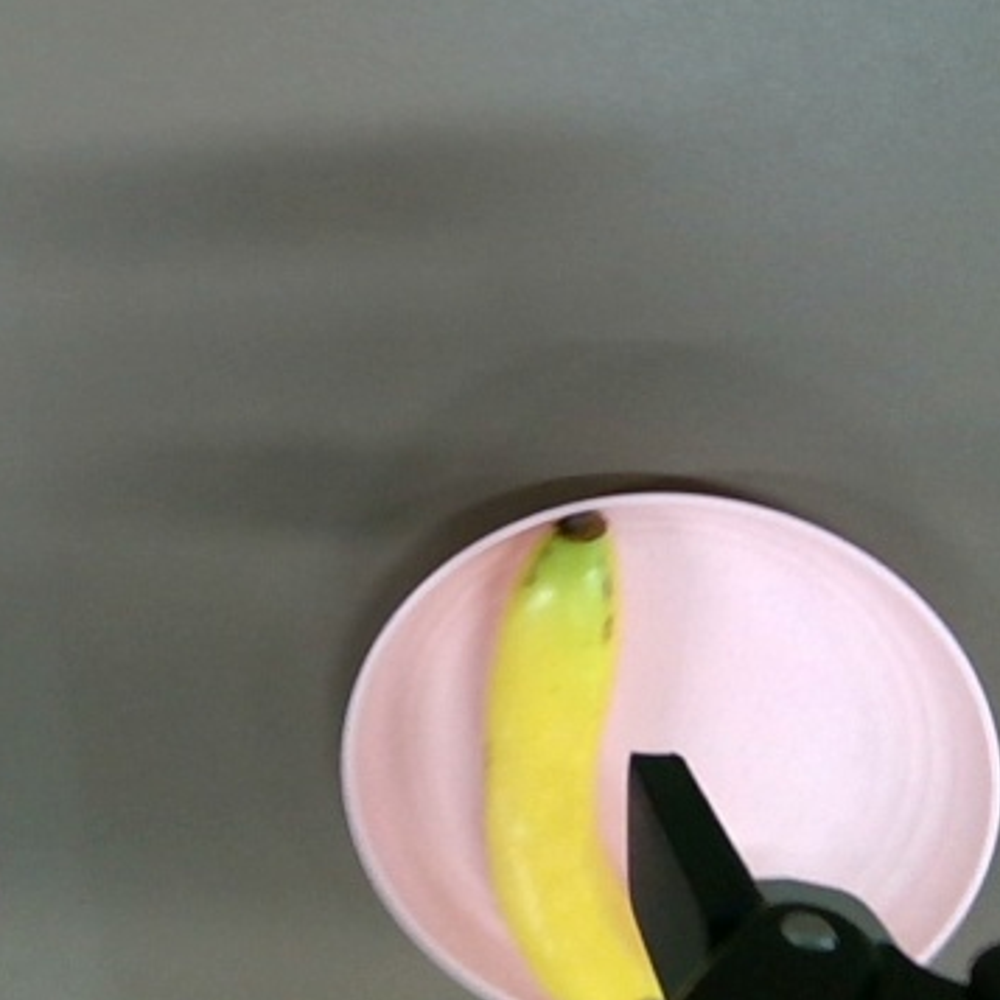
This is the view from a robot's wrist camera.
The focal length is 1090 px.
The gap from the gripper tips to the banana at <556, 782> is around 18.7 centimetres.
Relative to the end effector, the pink plate at <822, 715> falls on the right.
